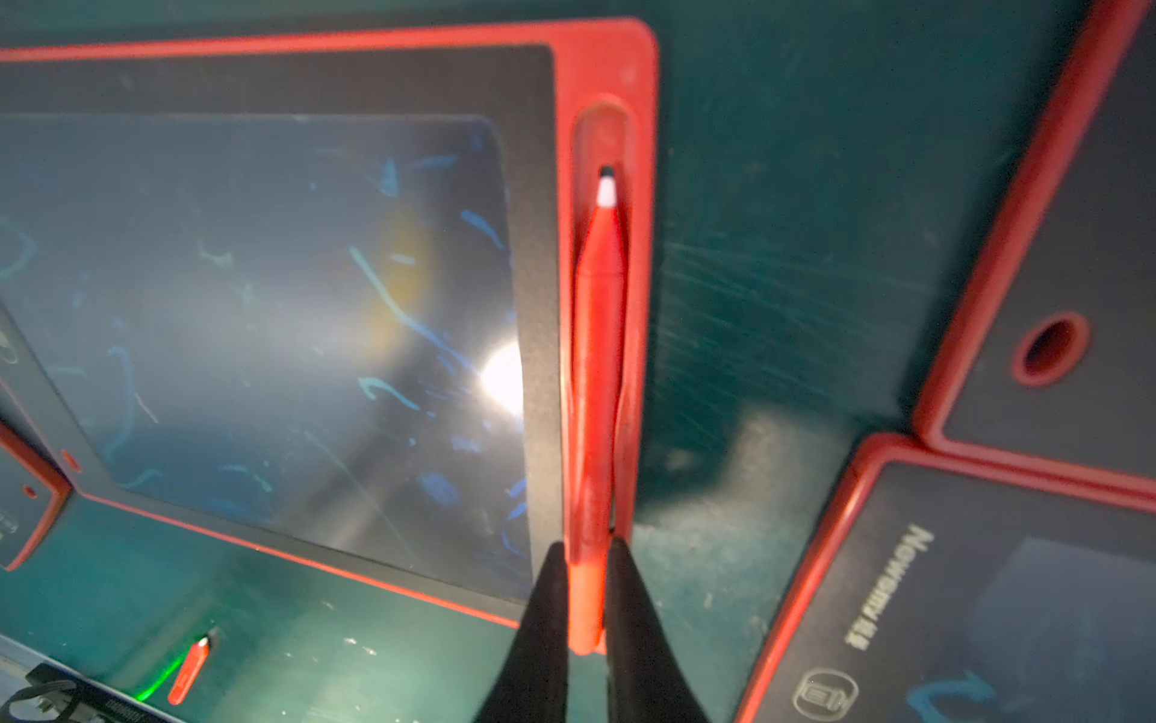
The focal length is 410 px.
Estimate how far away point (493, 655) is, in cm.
14.3
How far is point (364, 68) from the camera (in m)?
0.07
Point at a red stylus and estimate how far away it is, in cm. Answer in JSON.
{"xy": [599, 279], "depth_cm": 7.0}
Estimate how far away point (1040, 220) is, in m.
0.06
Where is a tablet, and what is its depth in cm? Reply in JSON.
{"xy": [286, 217], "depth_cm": 8.9}
